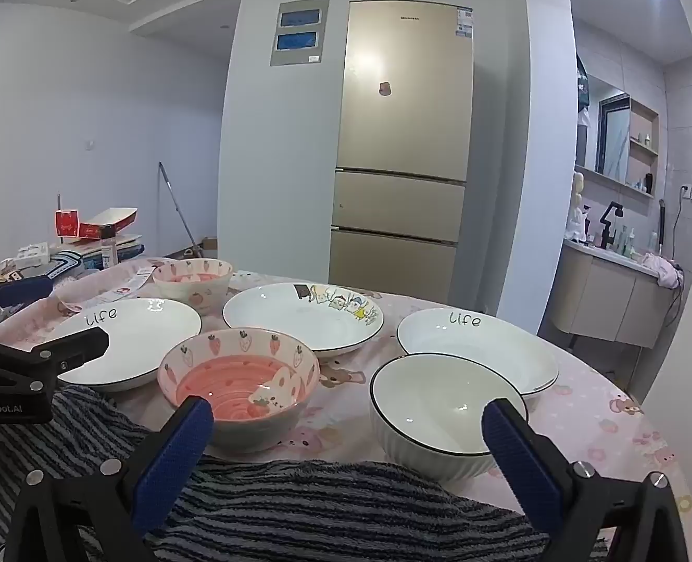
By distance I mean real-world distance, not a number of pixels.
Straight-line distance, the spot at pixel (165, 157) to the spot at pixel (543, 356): 136.8 inches.
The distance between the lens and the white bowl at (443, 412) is 9.8 inches.
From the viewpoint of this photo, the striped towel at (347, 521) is 4.7 inches away.
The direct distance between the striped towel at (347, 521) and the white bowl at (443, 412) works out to 6.0 inches.
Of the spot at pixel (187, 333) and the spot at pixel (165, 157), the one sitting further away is the spot at pixel (165, 157).
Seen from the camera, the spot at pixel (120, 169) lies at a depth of 87.9 inches.
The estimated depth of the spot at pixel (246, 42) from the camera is 63.3 inches.
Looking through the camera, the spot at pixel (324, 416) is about 10.2 inches away.
